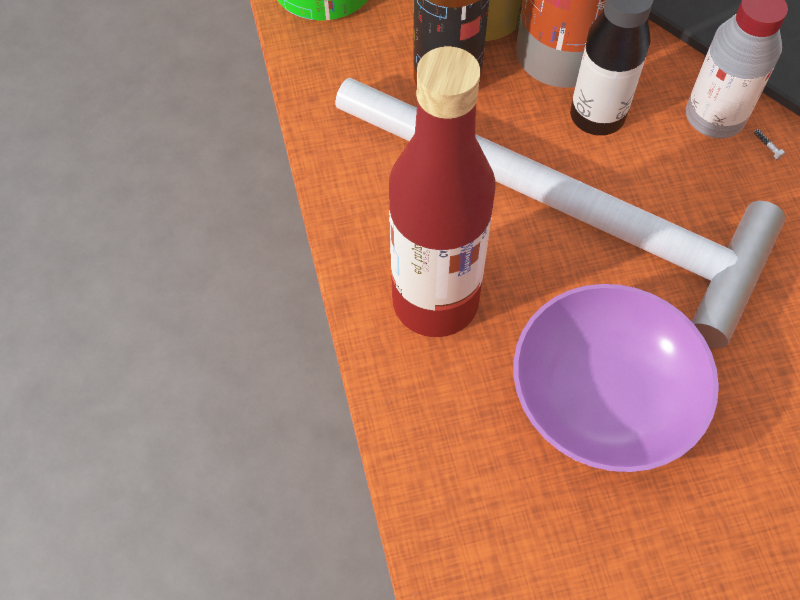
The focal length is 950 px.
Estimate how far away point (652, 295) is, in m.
0.617
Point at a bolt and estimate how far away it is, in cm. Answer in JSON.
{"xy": [770, 145], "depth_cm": 70.7}
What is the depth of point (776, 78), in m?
0.728
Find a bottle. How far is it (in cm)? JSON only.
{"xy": [737, 68], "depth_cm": 65.2}
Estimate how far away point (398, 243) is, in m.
0.558
